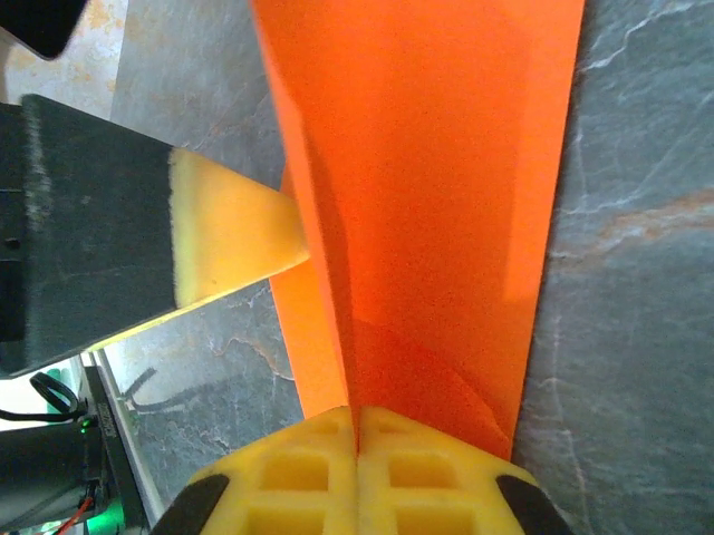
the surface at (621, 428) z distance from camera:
6.4 cm.
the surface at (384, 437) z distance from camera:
7.6 cm.
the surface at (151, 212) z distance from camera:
9.5 cm.
